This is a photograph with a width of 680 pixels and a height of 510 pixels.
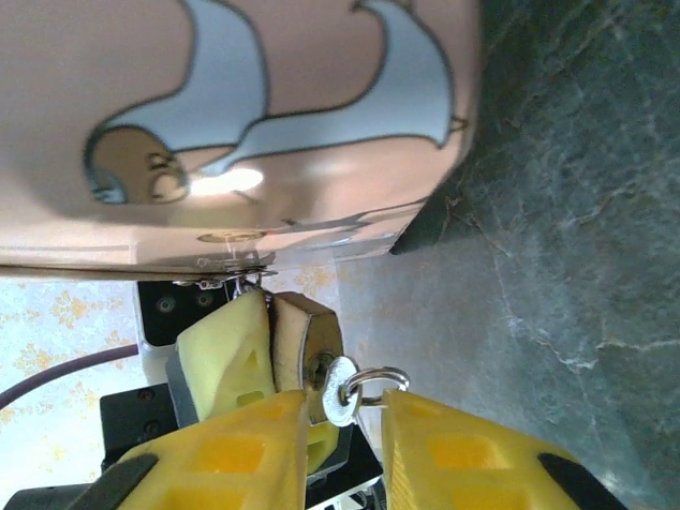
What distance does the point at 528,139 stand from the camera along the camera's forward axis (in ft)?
0.326

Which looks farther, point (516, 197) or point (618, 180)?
point (516, 197)

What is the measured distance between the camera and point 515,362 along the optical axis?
12.0cm

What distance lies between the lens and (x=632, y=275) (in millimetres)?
74

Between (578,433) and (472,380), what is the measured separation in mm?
59

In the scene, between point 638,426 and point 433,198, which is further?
point 433,198

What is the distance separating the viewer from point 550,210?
0.310ft

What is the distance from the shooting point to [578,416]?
3.71 inches

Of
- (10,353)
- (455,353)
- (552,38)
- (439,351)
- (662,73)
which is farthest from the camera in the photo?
(10,353)

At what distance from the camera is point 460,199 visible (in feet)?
0.470

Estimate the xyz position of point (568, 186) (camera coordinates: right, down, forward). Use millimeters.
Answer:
(48, -14, 87)

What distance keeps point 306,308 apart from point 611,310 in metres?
0.076

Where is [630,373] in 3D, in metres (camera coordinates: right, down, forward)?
(0.054, 0.022, 0.077)

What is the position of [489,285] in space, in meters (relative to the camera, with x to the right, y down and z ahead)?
(0.046, 0.010, 0.130)

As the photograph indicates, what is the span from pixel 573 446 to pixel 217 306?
0.163 meters

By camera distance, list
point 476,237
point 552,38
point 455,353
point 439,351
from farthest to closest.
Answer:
point 439,351 → point 455,353 → point 476,237 → point 552,38

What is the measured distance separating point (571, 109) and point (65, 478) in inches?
31.98

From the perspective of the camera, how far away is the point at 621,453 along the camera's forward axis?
0.082 m

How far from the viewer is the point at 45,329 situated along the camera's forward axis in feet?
2.058

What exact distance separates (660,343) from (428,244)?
115 millimetres

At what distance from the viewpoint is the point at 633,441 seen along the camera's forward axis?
7.9 cm

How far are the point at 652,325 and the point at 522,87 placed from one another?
60mm

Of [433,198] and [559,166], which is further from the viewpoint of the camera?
[433,198]
